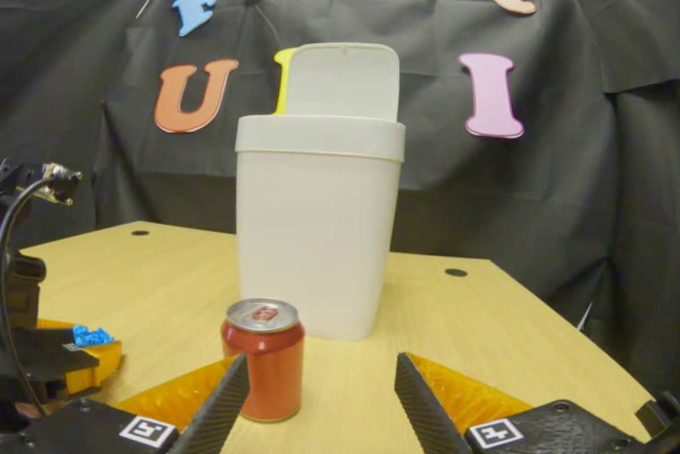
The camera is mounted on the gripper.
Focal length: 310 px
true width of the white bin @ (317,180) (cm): 18.1
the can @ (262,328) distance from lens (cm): 20.3
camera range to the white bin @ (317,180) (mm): 325
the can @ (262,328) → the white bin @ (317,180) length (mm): 189
